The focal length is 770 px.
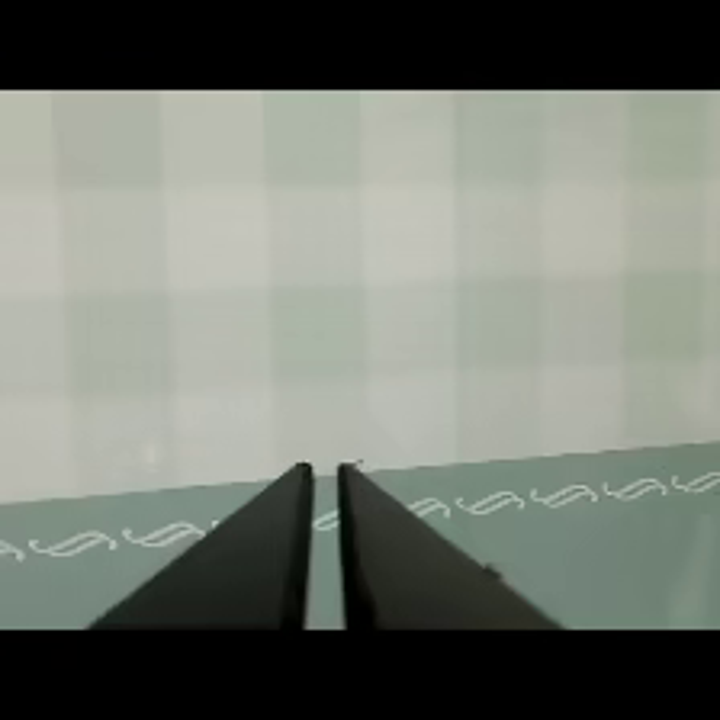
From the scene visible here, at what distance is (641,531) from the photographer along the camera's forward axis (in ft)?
1.142

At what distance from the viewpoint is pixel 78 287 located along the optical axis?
0.288 metres

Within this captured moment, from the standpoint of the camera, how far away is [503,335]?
324mm

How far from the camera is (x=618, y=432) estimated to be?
1.117 feet

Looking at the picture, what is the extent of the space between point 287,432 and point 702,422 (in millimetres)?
188

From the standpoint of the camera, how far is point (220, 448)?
0.306m

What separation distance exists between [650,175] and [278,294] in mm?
167

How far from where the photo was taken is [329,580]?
1.056 feet

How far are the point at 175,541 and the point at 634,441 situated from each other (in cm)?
20.3

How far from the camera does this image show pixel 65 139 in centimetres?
28.1

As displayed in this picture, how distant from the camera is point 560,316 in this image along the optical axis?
329 millimetres

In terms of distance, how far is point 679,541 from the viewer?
0.352 m

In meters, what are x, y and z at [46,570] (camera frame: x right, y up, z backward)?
(-0.111, -0.076, -0.297)

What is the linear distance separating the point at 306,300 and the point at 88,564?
0.134 m

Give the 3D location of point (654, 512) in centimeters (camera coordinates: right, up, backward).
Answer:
(14.4, -6.3, -34.8)

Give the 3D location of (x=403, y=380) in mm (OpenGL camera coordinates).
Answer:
(28, -3, -318)

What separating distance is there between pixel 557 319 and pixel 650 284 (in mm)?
46

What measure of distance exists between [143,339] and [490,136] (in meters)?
0.160
